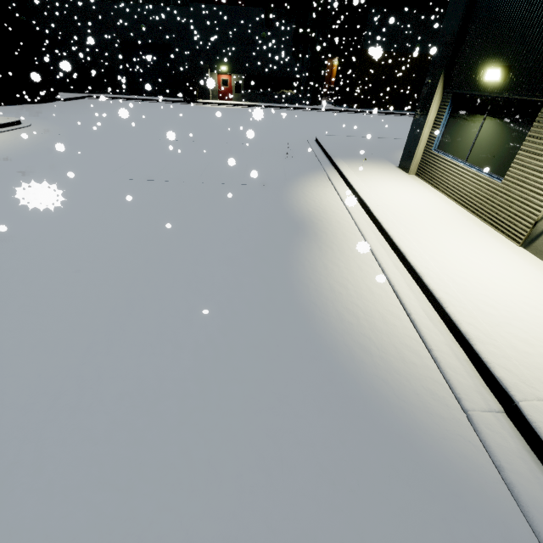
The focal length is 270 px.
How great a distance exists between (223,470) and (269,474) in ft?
1.30

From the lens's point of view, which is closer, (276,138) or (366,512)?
(366,512)

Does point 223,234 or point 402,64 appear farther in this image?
point 402,64

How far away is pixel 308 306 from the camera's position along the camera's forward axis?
13.3 ft

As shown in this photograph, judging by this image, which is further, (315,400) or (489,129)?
(489,129)

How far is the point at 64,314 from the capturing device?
3.70m

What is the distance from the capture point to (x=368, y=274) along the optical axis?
482 cm

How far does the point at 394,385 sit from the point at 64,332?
13.4ft

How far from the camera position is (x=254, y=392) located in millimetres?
2938

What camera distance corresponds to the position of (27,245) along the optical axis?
16.6ft

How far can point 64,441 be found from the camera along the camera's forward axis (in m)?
2.47

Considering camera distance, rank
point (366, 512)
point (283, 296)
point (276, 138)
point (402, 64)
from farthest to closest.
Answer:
point (402, 64) → point (276, 138) → point (283, 296) → point (366, 512)

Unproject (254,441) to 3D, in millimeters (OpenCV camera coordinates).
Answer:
(-163, 1593, 2543)

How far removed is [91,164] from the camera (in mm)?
9367

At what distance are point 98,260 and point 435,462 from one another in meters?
5.43

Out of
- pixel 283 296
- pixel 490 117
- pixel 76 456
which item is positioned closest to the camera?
pixel 76 456

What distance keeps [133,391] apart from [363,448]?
7.80ft

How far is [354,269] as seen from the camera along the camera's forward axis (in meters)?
4.92

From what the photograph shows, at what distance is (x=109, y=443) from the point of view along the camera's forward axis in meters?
2.48

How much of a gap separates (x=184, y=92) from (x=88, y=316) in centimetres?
3023

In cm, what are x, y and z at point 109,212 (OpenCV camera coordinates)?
(-379, -138, 636)

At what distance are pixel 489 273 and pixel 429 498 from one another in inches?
149

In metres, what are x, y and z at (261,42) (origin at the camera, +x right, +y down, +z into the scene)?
(-0.95, -22.28, 26.45)
